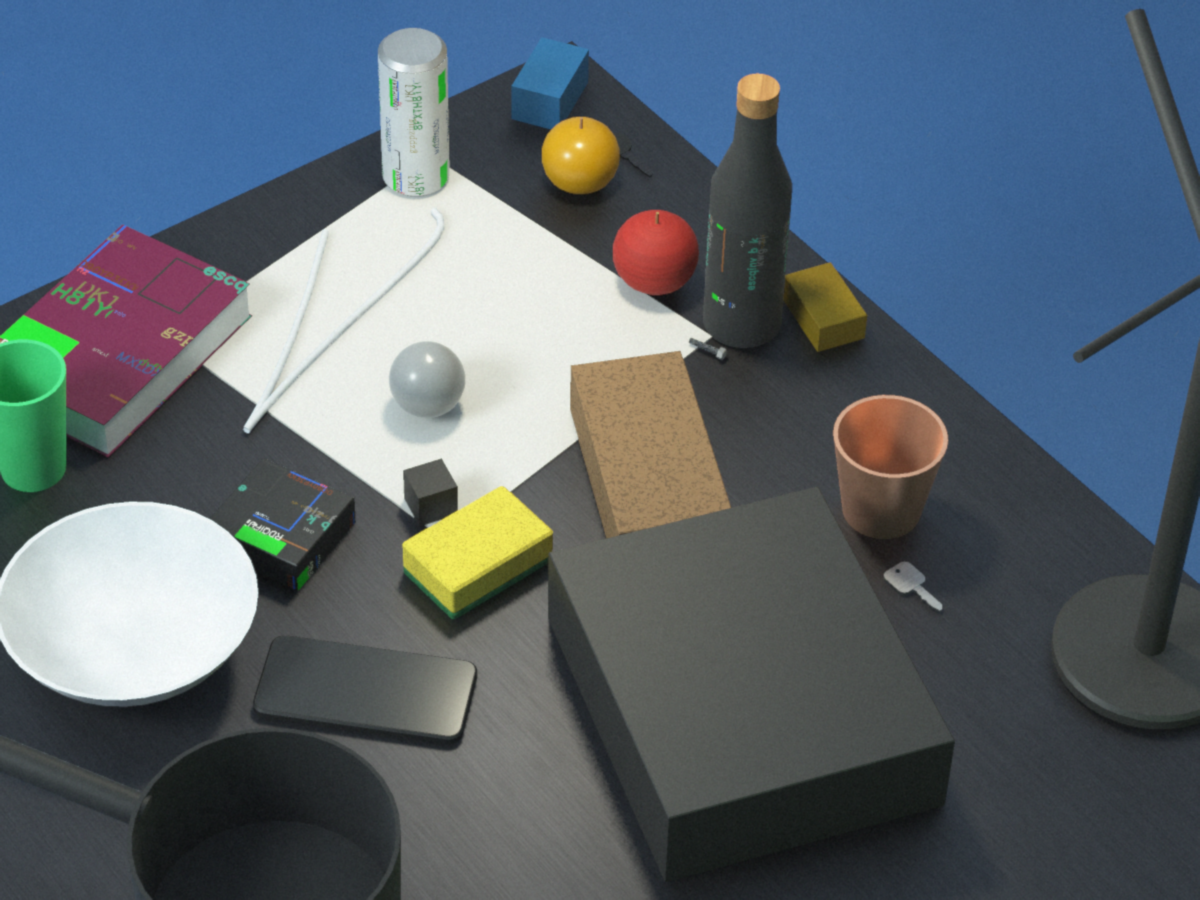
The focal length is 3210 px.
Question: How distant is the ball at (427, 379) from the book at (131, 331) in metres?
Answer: approx 0.23 m

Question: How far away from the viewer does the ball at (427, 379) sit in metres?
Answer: That's 2.34 m.

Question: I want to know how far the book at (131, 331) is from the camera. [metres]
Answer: Estimated at 2.39 m.

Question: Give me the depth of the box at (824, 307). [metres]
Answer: Looks like 2.43 m.

